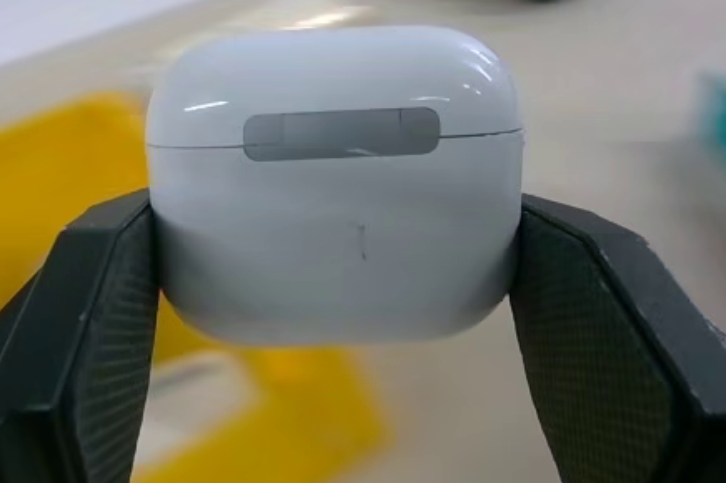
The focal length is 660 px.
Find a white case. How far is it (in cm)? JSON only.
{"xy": [335, 200], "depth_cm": 8.6}
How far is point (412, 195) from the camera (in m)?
0.085
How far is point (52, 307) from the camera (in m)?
0.067
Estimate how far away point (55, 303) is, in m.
0.067
